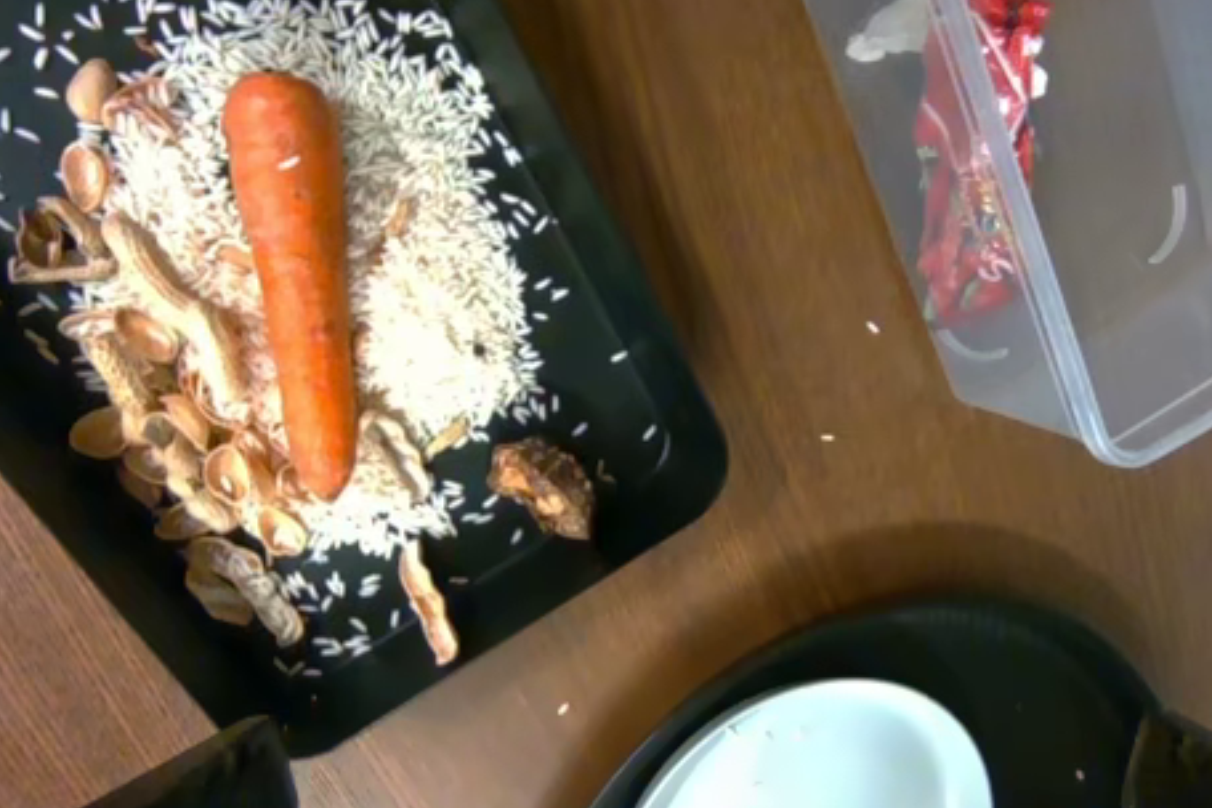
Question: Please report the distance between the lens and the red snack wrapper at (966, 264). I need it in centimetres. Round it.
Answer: Somewhere near 31 centimetres.

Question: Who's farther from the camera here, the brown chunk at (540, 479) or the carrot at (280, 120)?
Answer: Farther: the brown chunk

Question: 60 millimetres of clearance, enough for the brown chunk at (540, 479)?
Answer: yes

